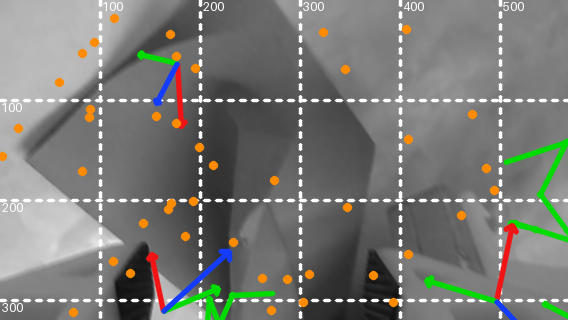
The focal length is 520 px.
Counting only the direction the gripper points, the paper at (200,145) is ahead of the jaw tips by 87 mm.
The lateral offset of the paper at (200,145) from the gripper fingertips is 21 mm to the left.
